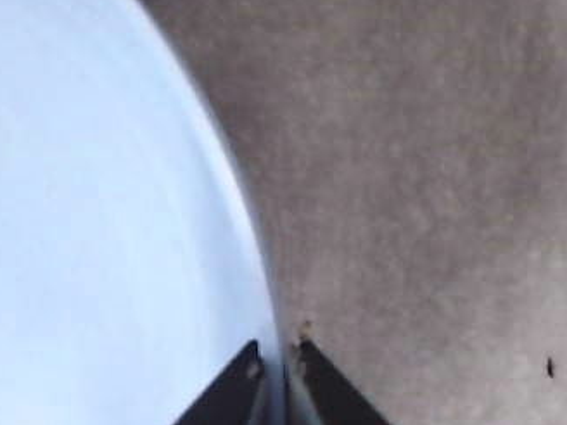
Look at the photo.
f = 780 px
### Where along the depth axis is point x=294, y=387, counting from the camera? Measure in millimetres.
112

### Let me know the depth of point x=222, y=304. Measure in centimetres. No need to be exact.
15

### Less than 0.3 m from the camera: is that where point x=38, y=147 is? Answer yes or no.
yes

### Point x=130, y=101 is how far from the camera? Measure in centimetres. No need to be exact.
15

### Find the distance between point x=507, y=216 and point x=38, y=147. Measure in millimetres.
142

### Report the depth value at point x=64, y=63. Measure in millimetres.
156

